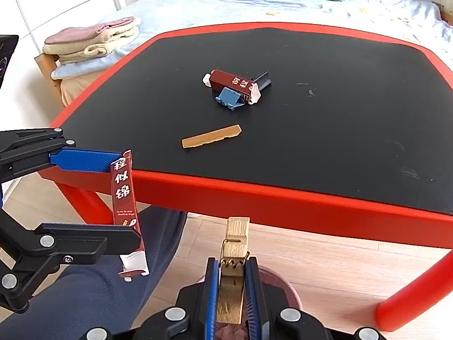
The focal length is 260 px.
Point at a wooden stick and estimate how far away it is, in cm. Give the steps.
Location: (230, 132)
Edges: (181, 144), (240, 129)
Apparent size = sqrt((240 - 181)**2 + (144 - 129)**2) = 61 px
True size ~ 6.1 cm
Distance = focal length * true size / apparent size = 260 * 6.1 / 61 = 26.0 cm
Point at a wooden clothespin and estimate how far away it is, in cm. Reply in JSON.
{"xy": [235, 244], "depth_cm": 12.9}
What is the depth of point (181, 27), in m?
0.82
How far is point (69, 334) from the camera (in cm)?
22.4
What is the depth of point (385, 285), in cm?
55.6
